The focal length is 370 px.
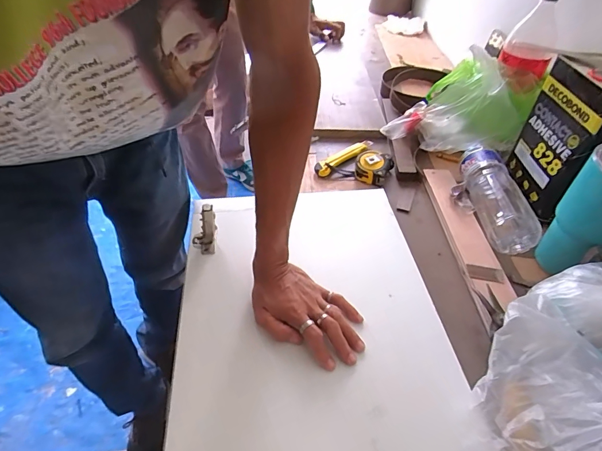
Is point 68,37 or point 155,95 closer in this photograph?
point 68,37

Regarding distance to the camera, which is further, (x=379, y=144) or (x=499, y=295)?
(x=379, y=144)

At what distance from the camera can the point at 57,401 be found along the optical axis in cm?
103.2

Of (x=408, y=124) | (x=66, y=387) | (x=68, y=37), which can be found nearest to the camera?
(x=68, y=37)

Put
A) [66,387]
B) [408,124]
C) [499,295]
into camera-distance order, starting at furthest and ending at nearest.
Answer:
1. [66,387]
2. [408,124]
3. [499,295]

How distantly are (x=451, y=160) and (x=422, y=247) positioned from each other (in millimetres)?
244

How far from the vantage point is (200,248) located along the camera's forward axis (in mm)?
587

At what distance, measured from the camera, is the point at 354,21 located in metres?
1.439

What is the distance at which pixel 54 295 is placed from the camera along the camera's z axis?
562 millimetres

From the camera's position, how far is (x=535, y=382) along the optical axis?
0.394m

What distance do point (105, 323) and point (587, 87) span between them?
36.46 inches

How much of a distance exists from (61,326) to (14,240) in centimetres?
17.7

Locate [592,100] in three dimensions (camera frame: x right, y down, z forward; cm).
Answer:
(43.1, -18.5, 53.8)

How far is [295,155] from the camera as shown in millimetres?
418

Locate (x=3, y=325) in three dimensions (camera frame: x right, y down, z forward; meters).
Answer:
(-0.892, 0.301, 1.147)

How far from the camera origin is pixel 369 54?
128.6cm

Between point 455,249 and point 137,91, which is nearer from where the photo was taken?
point 137,91

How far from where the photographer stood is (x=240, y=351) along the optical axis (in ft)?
1.571

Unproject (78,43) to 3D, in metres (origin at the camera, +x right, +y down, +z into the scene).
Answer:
(-0.134, -0.110, 0.231)

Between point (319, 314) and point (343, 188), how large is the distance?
0.330m

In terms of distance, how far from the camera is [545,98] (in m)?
0.641

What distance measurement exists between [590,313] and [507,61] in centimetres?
54.1

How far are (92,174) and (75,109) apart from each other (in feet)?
0.813
